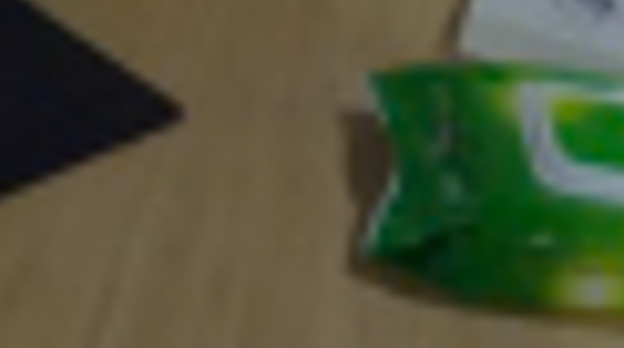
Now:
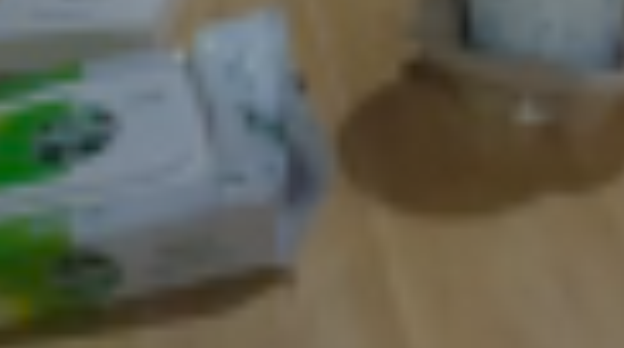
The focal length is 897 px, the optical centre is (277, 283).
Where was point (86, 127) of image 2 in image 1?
out of view
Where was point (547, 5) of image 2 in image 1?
out of view
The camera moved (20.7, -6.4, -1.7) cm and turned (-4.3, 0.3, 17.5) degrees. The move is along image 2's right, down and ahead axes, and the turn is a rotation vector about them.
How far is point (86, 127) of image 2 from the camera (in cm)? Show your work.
Same point in image 1: out of view, so can't triangulate
Estimated depth ≈ 33.9 cm
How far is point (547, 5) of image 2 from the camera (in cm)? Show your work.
Same point in image 1: out of view, so can't triangulate
Estimated depth ≈ 33.4 cm
